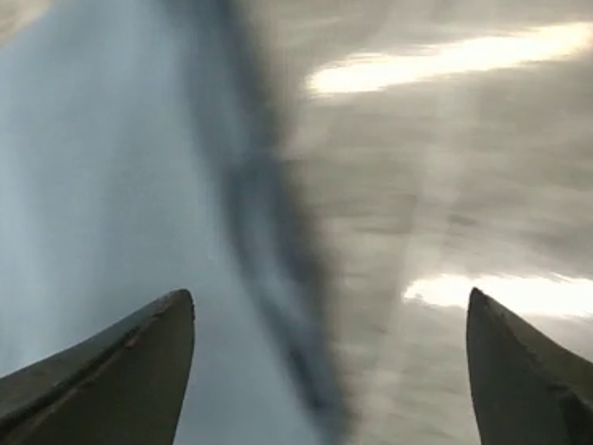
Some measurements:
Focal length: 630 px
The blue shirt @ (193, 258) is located 13.0 cm from the end effector's fingertips.
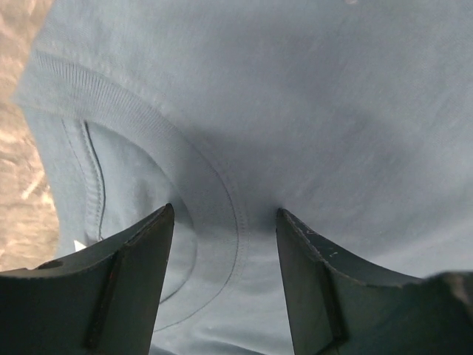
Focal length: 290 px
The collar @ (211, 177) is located 2.2 cm from the end effector's fingertips.
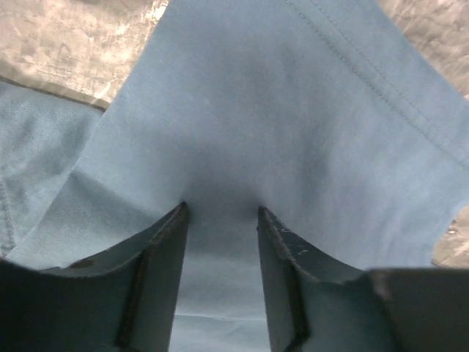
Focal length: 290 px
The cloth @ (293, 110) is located 6.2 cm from the end effector's fingertips.
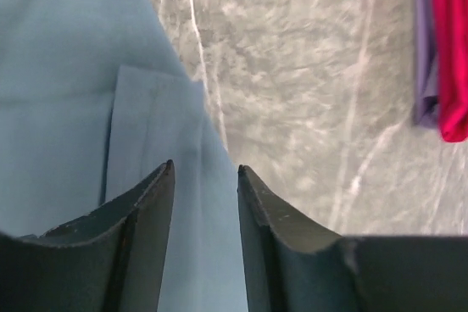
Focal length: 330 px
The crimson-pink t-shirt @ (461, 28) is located 31.1 cm from the end effector's fingertips.
